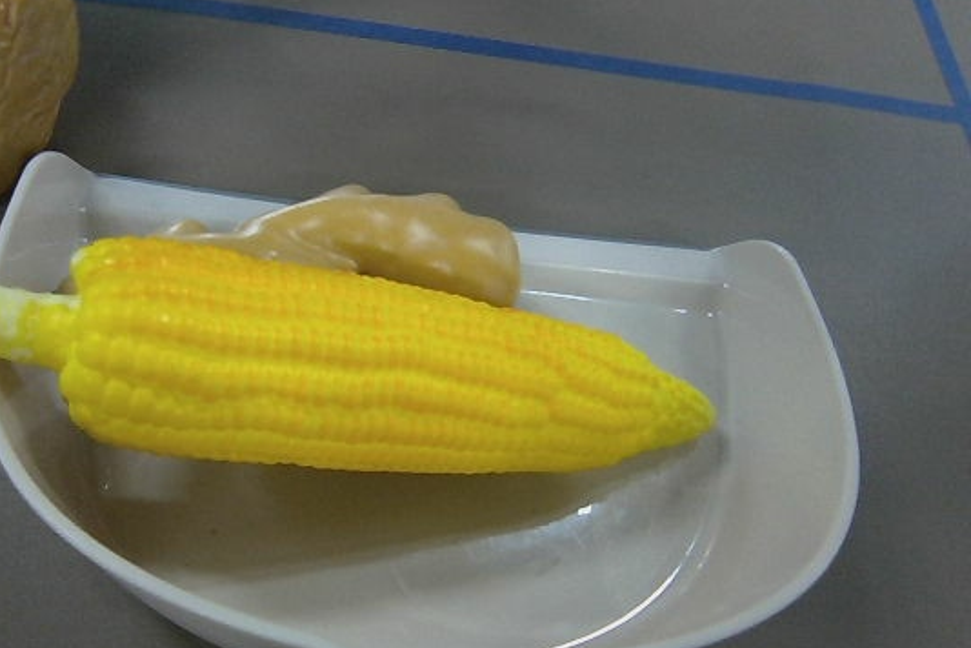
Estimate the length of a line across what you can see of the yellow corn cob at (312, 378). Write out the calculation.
True size ≈ 4.8 cm
Endpoints: (301, 462), (328, 269)
Size in pixels = √((328 − 301)² + (462 − 269)²) = 195 px
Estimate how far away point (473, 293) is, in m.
0.235
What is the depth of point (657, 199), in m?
0.318
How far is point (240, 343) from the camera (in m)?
0.186
